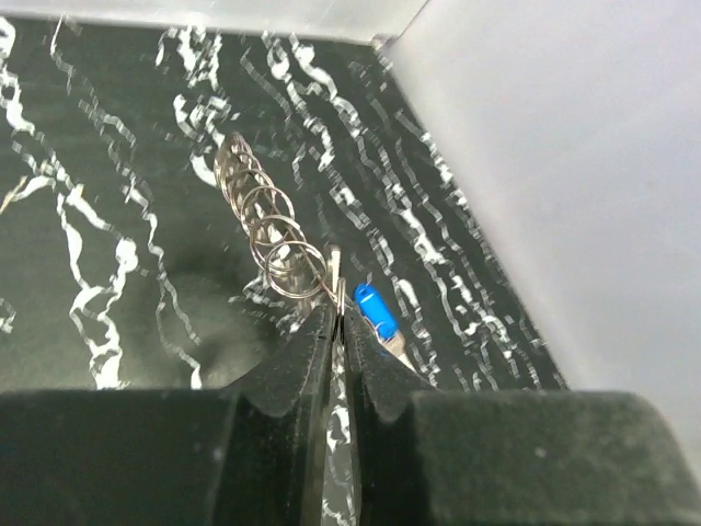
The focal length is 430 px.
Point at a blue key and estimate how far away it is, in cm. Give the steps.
Location: (366, 296)
Opposite edges: (359, 286), (392, 337)
Size in the image = sqrt((392 - 359)**2 + (337 - 286)**2) = 61 px
Actual size ~ 4.8 cm
Distance from the camera = focal length * actual size / size in the image = 430 * 4.8 / 61 = 33.8 cm
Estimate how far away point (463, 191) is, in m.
0.50
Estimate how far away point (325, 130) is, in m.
0.41
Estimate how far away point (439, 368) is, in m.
0.37
